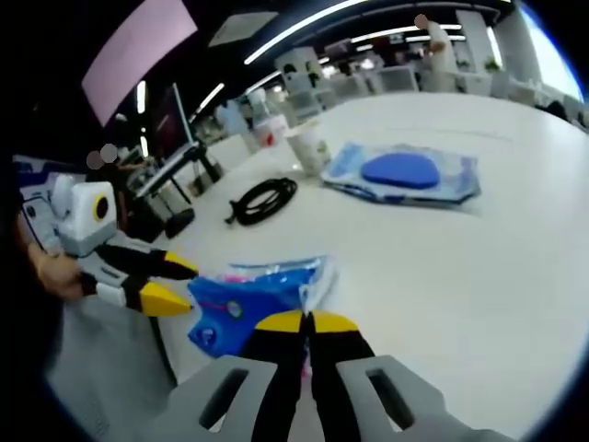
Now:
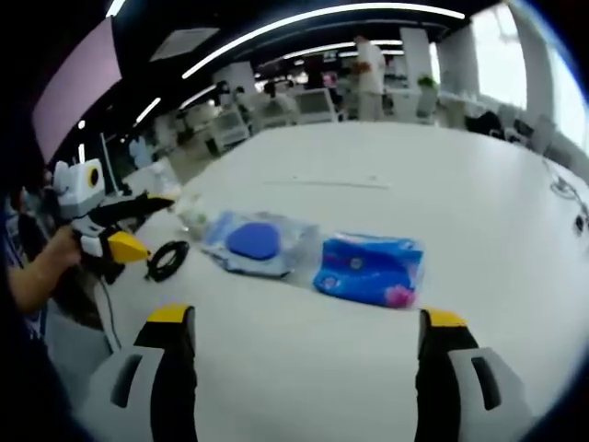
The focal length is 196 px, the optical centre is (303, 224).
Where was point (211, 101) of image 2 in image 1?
[276, 87]
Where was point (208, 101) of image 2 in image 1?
[273, 88]
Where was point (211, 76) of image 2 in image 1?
[274, 62]
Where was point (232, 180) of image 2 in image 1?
[337, 131]
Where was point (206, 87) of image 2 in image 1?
[270, 74]
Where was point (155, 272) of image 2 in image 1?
[243, 214]
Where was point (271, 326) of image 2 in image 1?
[465, 266]
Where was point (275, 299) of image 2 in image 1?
[458, 231]
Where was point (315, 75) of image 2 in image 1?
[388, 55]
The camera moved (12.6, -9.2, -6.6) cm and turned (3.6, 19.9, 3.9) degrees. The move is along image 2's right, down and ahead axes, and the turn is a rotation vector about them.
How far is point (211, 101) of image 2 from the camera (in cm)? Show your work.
Match in image 1: (276, 87)
Lens distortion: too large to triangulate
Depth by eye: about 397.9 cm
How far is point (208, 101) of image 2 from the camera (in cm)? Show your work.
Match in image 1: (273, 88)
Lens distortion: too large to triangulate
Depth by eye: about 395.5 cm
